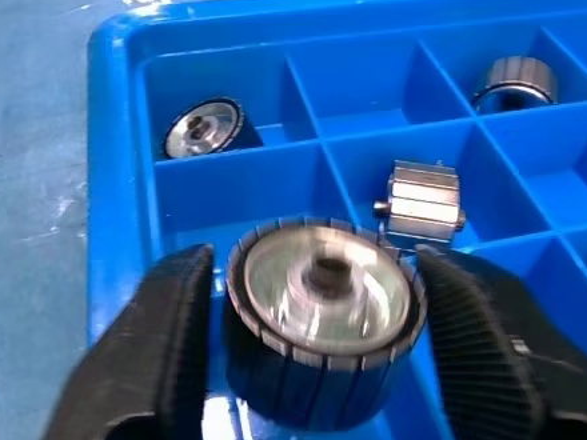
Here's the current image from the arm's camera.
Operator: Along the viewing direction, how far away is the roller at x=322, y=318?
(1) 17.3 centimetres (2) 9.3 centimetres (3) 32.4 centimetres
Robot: 2
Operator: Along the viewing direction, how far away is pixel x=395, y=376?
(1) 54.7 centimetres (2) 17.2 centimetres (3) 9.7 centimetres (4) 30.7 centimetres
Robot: 3
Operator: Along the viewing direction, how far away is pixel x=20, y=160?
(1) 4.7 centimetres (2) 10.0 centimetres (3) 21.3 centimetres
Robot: 3
